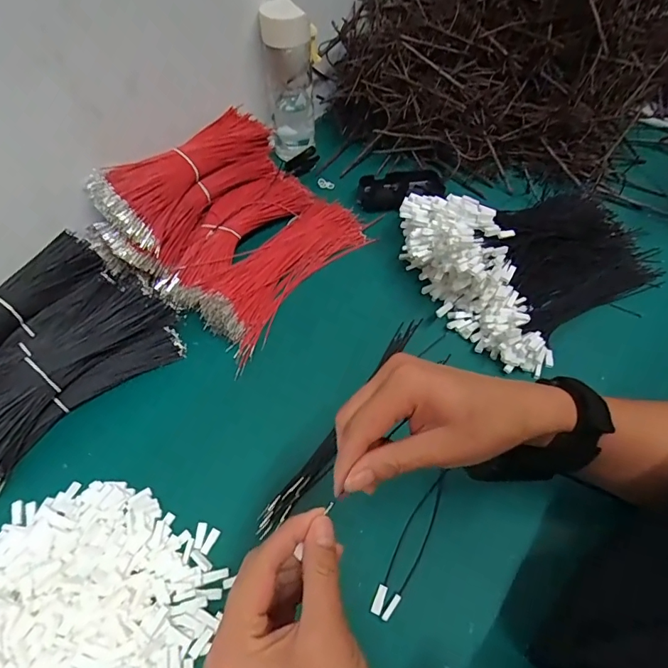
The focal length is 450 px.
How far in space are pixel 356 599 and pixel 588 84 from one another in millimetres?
658

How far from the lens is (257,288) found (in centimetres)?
49.4

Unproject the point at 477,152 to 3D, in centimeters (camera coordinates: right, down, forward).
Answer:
(20.0, -25.2, 62.4)

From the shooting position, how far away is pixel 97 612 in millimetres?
331

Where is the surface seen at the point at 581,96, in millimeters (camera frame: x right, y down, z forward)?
(333, -320, 602)

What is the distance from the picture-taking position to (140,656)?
32.0 centimetres

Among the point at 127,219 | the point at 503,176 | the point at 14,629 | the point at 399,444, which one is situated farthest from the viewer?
the point at 503,176

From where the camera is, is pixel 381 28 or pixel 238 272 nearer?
pixel 238 272

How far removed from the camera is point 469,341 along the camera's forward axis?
481 mm

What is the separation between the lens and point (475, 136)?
2.054ft

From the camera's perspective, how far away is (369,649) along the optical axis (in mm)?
326

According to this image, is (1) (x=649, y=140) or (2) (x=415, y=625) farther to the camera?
(1) (x=649, y=140)

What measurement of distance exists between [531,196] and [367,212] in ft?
0.77

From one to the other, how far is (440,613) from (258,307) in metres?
0.33

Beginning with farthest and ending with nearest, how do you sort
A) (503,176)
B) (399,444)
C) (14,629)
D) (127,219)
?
1. (503,176)
2. (127,219)
3. (14,629)
4. (399,444)

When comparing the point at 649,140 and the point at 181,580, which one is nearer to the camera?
the point at 181,580

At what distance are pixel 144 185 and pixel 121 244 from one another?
69 mm

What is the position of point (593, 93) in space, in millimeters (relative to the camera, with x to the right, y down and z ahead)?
(352, -327, 606)

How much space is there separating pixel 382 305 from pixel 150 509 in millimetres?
298

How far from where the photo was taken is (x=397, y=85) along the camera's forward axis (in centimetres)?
59.6

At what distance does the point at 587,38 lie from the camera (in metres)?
0.61

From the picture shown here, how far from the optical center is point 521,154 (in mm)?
639

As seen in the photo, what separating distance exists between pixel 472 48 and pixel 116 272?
0.53 metres
